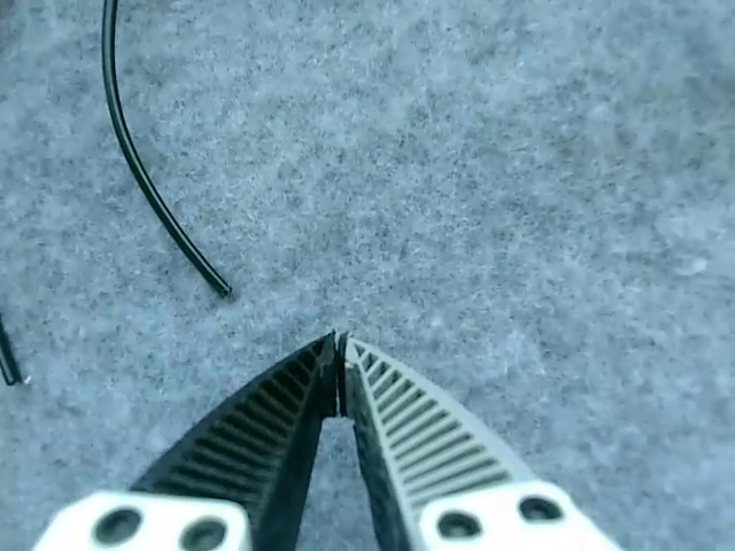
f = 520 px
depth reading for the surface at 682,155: 11.8 centimetres
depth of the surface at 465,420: 9.7 centimetres
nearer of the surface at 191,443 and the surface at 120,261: The surface at 191,443
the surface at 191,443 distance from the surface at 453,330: 6.4 centimetres
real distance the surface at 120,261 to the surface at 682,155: 14.5 centimetres
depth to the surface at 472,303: 12.5 centimetres
